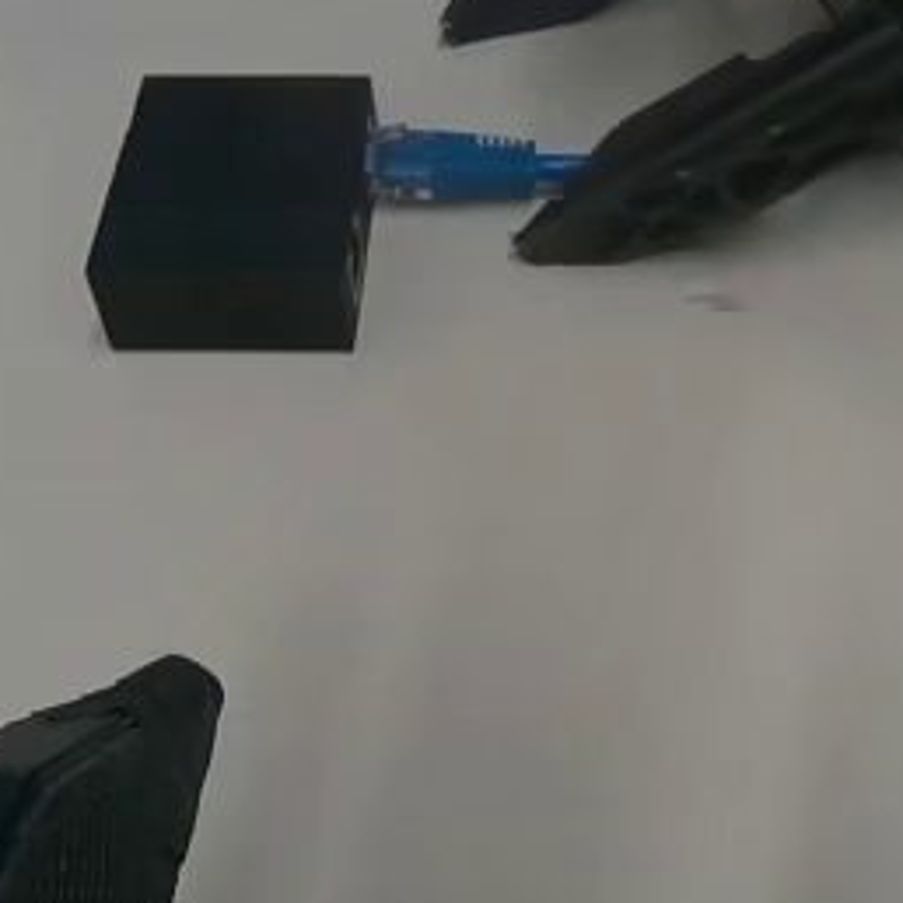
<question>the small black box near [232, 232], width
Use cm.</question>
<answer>4.6 cm</answer>
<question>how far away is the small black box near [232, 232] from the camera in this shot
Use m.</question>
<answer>0.234 m</answer>
